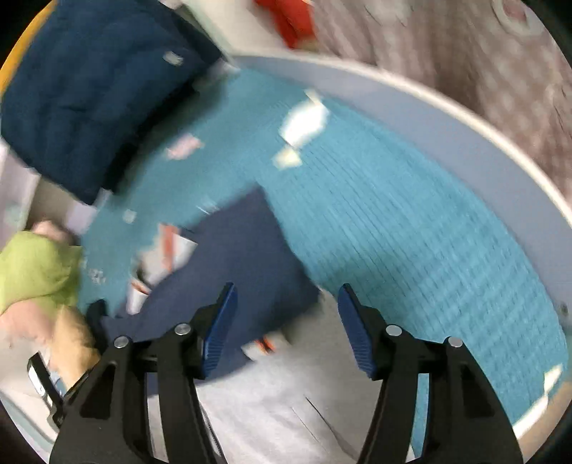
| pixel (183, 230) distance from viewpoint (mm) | 332 |
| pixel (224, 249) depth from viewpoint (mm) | 282 |
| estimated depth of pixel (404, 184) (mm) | 210 |
